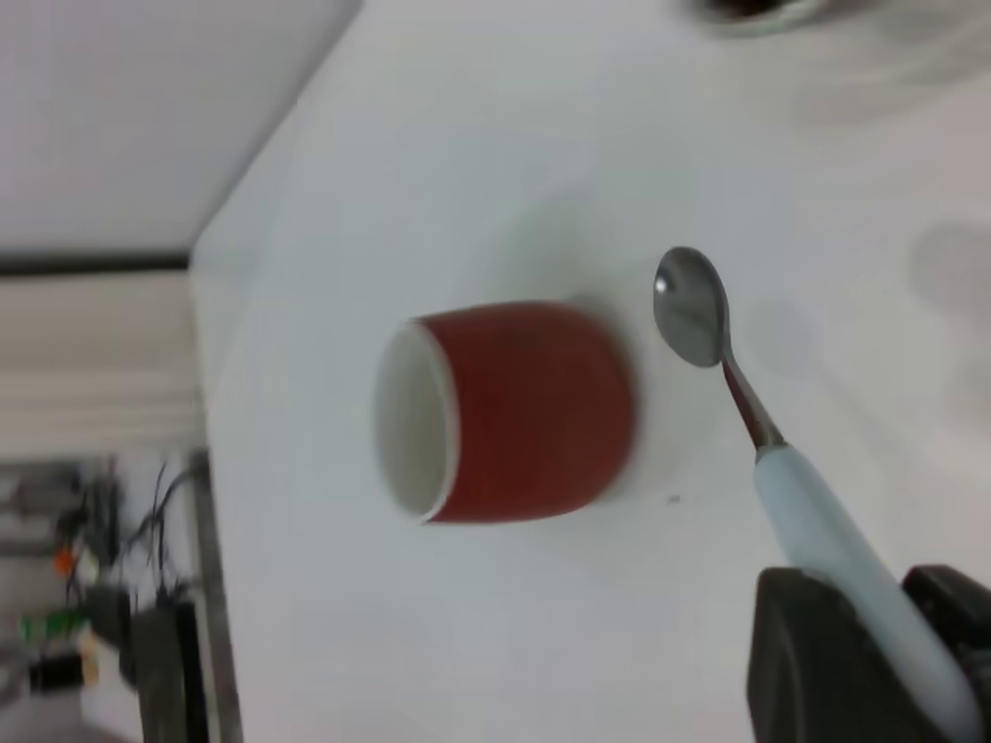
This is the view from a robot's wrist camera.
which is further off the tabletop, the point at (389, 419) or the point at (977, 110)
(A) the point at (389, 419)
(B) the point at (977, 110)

A

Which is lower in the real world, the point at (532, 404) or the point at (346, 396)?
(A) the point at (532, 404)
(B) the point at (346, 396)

B

